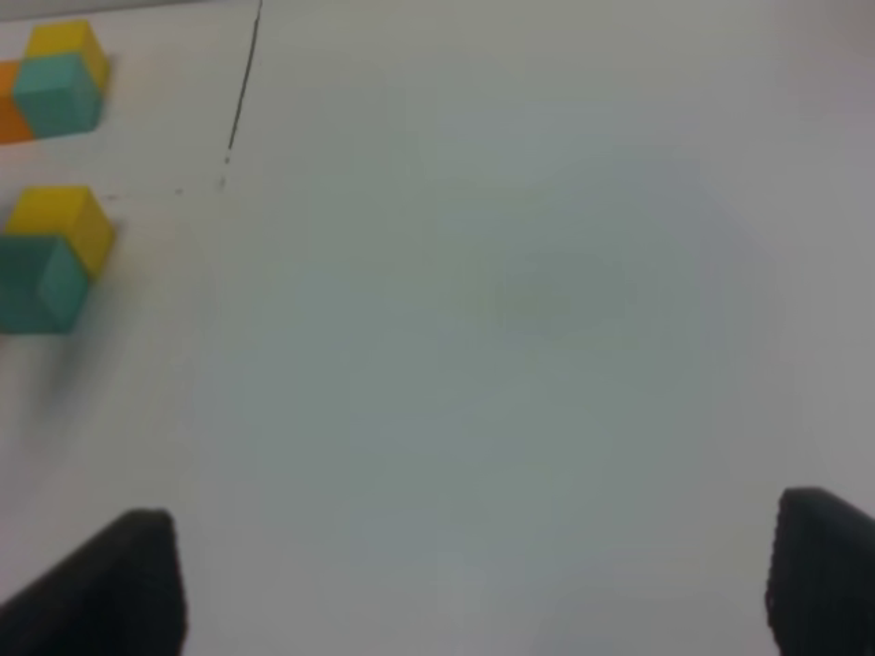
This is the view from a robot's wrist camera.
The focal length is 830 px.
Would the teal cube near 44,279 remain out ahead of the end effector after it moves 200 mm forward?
yes

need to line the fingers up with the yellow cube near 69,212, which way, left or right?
left

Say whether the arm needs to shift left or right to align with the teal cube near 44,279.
left

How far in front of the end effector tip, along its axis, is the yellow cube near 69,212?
~346 mm

